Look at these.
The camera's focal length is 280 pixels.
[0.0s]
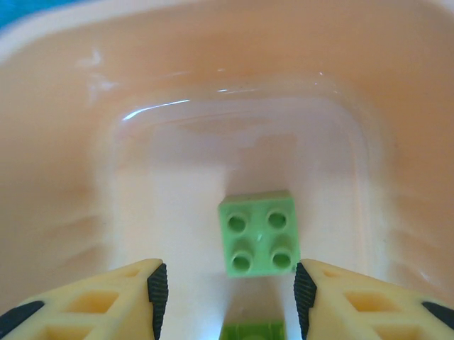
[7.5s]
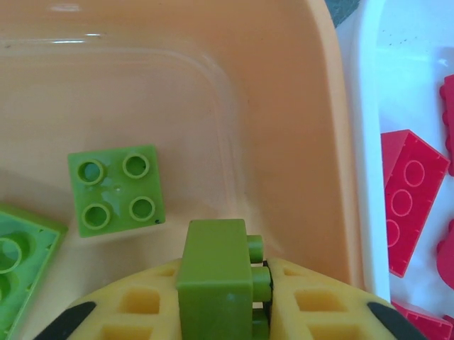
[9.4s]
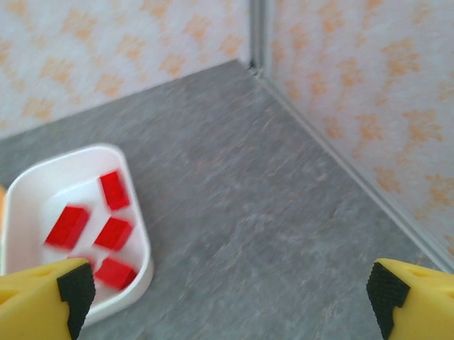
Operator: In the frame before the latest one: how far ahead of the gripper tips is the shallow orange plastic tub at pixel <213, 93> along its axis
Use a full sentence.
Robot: Counting only the direction the gripper points, the shallow orange plastic tub at pixel <213, 93> is ahead of the jaw tips by 63 millimeters.
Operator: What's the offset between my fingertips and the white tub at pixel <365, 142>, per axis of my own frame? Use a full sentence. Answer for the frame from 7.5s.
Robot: Using the gripper's own axes, the move from the fingertips to the white tub at pixel <365, 142> is 37 millimeters right, 46 millimeters up and 2 millimeters forward.
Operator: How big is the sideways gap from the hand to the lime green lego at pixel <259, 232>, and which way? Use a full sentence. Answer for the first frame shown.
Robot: The side offset from the fingertips to the lime green lego at pixel <259, 232> works out to 12 millimeters right.
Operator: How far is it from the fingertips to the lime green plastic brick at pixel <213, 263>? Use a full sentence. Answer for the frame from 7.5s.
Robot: The Euclidean distance from the gripper fingertips to the lime green plastic brick at pixel <213, 263> is 20 millimeters.
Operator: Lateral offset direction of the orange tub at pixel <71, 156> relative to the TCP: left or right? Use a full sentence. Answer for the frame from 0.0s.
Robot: Measured against the claw, the orange tub at pixel <71, 156> lies left.
